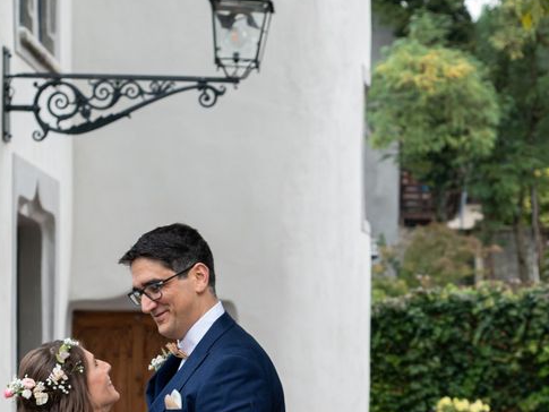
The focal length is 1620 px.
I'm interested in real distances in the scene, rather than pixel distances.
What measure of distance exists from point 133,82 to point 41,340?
1.92m

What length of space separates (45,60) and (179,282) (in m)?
5.13

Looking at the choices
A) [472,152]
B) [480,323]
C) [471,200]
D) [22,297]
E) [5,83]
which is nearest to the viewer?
[5,83]

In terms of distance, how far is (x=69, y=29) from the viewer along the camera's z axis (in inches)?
438

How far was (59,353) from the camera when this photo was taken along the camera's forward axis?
5.04 m

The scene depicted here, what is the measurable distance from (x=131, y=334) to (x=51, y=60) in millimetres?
2729

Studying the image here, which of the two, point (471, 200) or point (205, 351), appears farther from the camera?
point (471, 200)

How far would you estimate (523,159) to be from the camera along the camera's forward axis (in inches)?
1237

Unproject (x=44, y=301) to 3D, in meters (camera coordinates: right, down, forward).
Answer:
(-1.42, 0.59, 10.02)

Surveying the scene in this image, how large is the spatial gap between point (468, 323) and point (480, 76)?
1093 cm

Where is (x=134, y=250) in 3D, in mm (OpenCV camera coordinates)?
(-413, 132, 4770)

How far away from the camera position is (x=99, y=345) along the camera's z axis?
11805 millimetres

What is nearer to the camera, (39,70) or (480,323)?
(39,70)

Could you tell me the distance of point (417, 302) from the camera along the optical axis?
67.4 feet

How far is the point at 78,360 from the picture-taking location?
5055mm

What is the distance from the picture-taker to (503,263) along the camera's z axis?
36800 mm

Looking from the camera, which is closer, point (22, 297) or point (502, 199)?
point (22, 297)

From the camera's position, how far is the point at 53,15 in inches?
409

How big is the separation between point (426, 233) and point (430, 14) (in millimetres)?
4803

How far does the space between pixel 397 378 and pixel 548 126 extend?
1259 cm

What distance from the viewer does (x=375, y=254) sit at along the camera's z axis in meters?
17.7

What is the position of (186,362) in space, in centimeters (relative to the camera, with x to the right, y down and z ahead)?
(-26, 47, 482)

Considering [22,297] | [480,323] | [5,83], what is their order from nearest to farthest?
[5,83] → [22,297] → [480,323]
